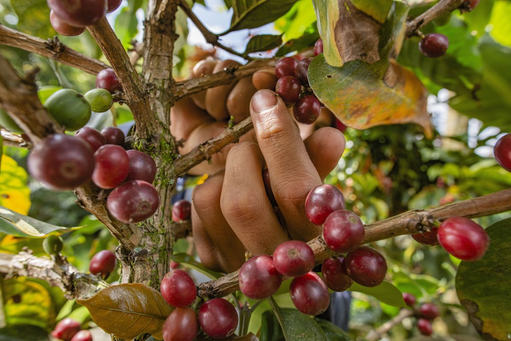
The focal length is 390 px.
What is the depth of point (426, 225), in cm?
11.6
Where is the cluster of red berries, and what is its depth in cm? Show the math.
Pixel: (422, 313)
Endpoints: (409, 292), (432, 333)
Size in pixels = sqrt((432 - 409)^2 + (333 - 292)^2) = 47 px
Physical size ≈ 3.6 cm
Distance = focal length * physical size / size in pixels = 390 * 3.6 / 47 = 29.9 cm
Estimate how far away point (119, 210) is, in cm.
11.2
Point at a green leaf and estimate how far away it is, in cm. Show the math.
Pixel: (382, 293)
Endpoints: (351, 285), (405, 303)
Size in pixels = sqrt((405 - 351)^2 + (303 - 285)^2) = 57 px
Physical size ≈ 2.6 cm
Distance = focal length * physical size / size in pixels = 390 * 2.6 / 57 = 17.8 cm
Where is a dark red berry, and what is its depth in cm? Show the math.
Pixel: (463, 238)
Endpoints: (439, 226), (485, 250)
Size in pixels = sqrt((485 - 439)^2 + (250 - 226)^2) = 52 px
Physical size ≈ 1.5 cm
Distance = focal length * physical size / size in pixels = 390 * 1.5 / 52 = 11.2 cm
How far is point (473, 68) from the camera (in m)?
0.271
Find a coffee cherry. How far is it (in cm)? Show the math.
Pixel: (61, 161)
Endpoints: (27, 160), (93, 163)
Size in pixels = sqrt((93 - 27)^2 + (163 - 160)^2) = 66 px
Physical size ≈ 1.6 cm
Distance = focal length * physical size / size in pixels = 390 * 1.6 / 66 = 9.5 cm
